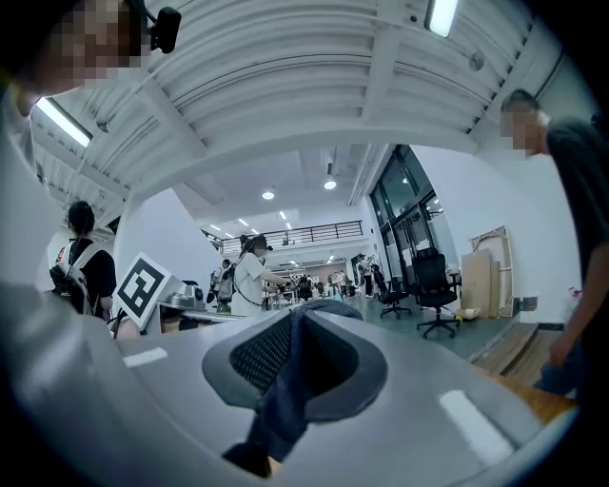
Where along the depth axis is the surface at (435, 243), counting from the camera, in feet? Round it. Return JSON.

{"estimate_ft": 10}

what is distance of the surface at (314, 237) to the camera
Report lengths in feet. Round it. Return JSON.

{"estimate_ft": 22}

Range to the surface at (200, 163), in feet? Round it. Return JSON.

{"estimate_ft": 4}

Please identify which of the surface at (243, 130) and the surface at (408, 243) is nearest the camera. Return JSON.

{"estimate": "surface at (243, 130)"}

What distance separates the surface at (392, 301) from the camera, in feet? Round it. Return JSON.

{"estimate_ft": 9}

Next, the distance between the surface at (314, 237) and the surface at (408, 243). Report lengths in feet. Round it. Return JSON.

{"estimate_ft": 13}

Depth of the surface at (395, 223) from the viewer, in feet? Round it. Return JSON.

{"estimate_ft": 15}

The surface at (243, 130) from the surface at (395, 223), distance, in feet? Round it. Return JSON.

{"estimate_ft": 17}

